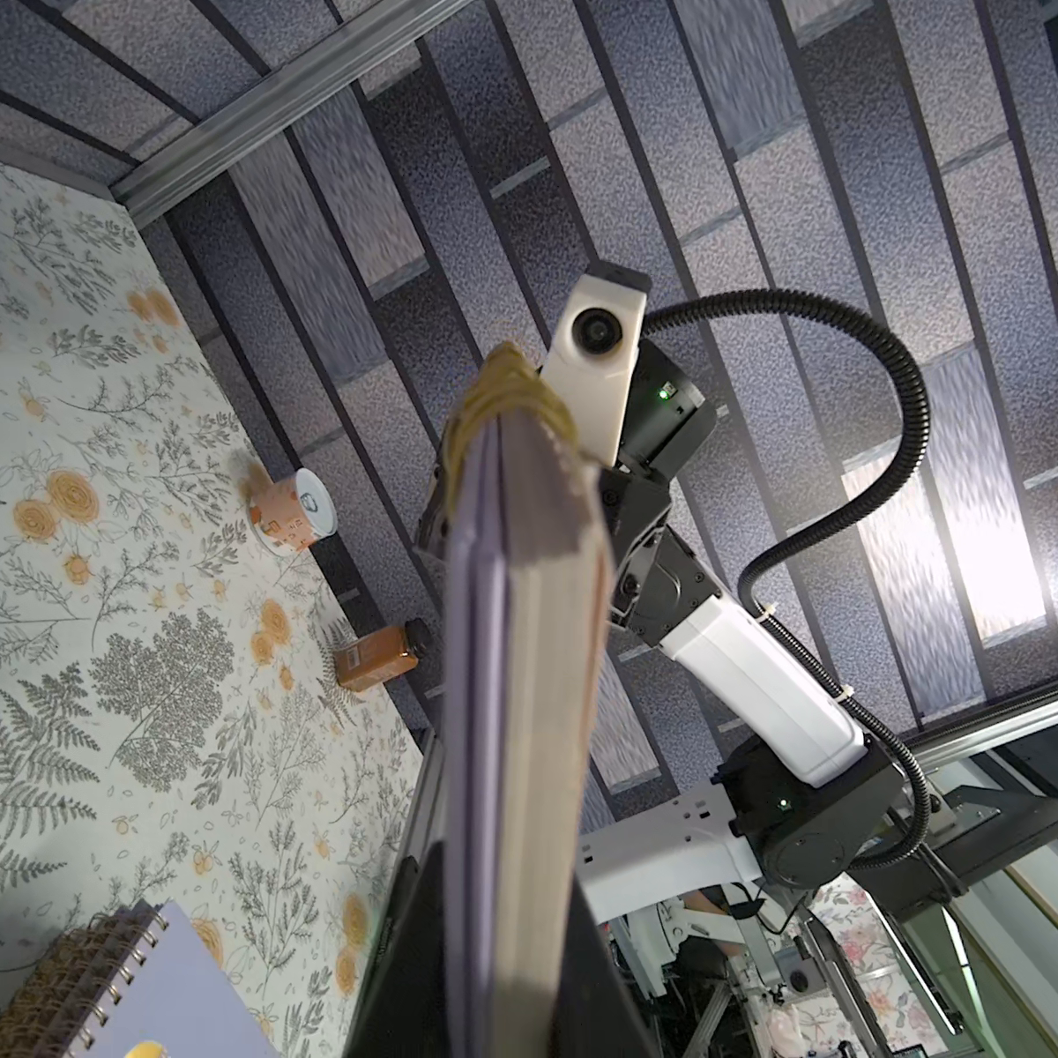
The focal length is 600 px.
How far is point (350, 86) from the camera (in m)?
0.671
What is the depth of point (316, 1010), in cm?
44.7
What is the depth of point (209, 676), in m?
0.480
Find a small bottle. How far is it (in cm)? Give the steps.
Location: (381, 655)
Endpoints: (337, 675), (427, 636)
Span in pixels = sqrt((427 - 337)**2 + (675 - 636)**2) = 98 px
Physical span ~ 11.1 cm
Distance = focal length * physical span / span in pixels = 600 * 11.1 / 98 = 68.0 cm
